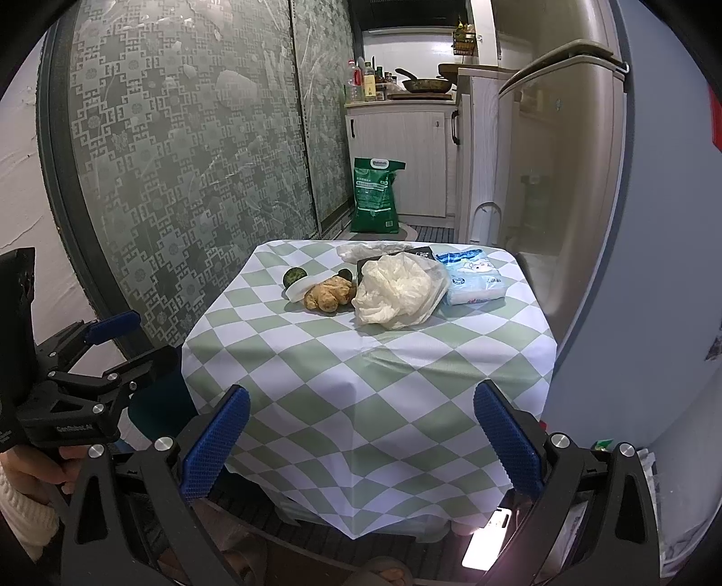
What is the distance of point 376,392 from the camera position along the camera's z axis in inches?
6.83

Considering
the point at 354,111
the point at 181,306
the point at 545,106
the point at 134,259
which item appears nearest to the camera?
the point at 545,106

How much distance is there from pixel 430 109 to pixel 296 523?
164.4 cm

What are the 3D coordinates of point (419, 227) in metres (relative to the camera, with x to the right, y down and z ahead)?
(0.334, -0.433, 1.508)

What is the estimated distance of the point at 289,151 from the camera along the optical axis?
2.971 feet

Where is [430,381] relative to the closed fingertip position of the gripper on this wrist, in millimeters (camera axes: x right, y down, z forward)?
(45, 15, 46)

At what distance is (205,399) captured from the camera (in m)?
0.206

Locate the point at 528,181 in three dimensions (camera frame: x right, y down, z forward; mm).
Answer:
(187, -136, 245)

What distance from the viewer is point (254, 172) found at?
75.2 cm

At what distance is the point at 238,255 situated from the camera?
2.489 ft

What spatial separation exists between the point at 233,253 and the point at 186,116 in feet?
1.379

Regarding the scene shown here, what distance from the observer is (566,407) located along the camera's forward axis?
0.226m

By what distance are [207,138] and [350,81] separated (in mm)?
1045

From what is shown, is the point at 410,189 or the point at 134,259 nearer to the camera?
the point at 134,259

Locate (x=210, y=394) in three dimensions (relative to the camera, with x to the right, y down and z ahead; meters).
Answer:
(-0.128, 0.077, 0.203)

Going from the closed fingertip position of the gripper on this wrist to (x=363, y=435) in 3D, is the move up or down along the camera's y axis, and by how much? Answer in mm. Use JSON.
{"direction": "down", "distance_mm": 51}

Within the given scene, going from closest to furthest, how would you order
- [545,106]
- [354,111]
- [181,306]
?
1. [545,106]
2. [181,306]
3. [354,111]

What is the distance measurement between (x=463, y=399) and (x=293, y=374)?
0.386 feet

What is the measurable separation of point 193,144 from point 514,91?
26.54 inches

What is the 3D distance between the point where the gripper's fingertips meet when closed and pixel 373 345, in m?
0.063

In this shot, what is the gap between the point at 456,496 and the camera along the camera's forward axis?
19.7cm

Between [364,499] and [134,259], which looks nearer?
[364,499]

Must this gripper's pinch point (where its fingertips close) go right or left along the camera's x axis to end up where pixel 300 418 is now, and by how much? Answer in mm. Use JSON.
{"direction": "left", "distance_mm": 45}

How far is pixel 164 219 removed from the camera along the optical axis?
488mm

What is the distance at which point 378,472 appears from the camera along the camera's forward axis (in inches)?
7.01

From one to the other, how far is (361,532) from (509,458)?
18.7 cm
